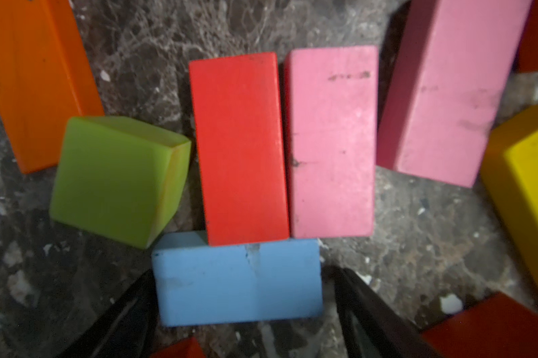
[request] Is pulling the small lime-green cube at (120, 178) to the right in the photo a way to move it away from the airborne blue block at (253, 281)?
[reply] no
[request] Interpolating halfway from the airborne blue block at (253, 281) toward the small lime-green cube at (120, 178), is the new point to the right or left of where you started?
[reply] left
